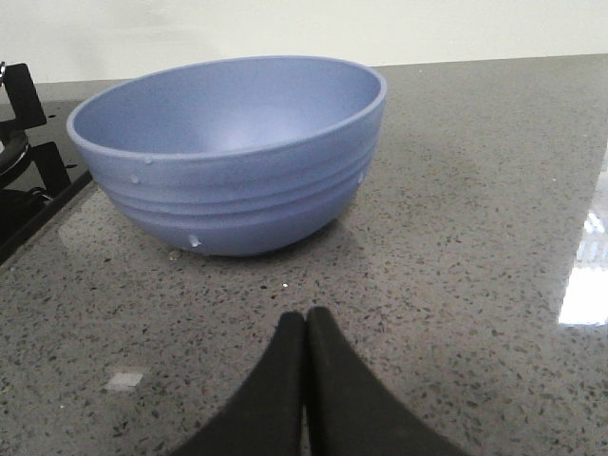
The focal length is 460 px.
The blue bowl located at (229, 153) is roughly 122 millimetres across.
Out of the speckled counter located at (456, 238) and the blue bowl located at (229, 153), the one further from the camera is the speckled counter.
